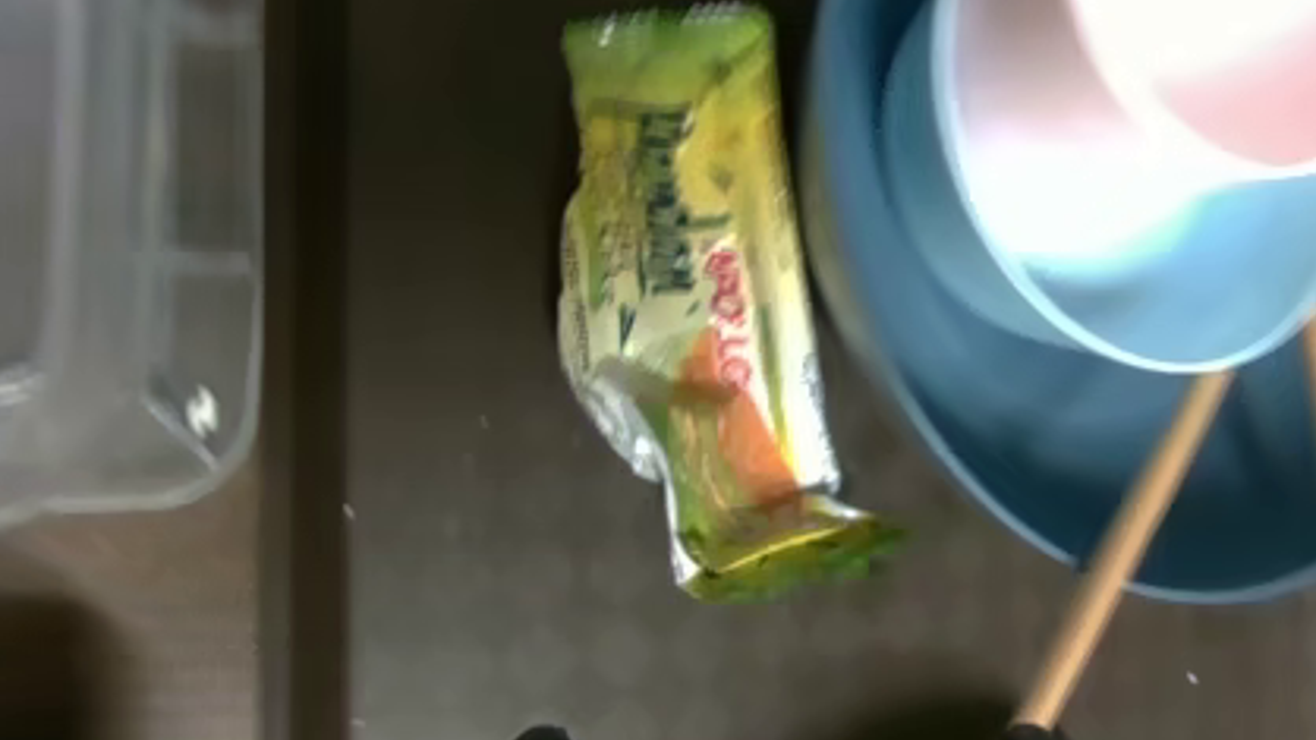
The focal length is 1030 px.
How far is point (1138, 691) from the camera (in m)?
0.279
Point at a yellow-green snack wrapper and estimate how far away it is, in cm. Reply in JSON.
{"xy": [700, 307], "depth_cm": 21.6}
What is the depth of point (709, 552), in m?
0.210
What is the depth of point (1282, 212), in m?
0.242
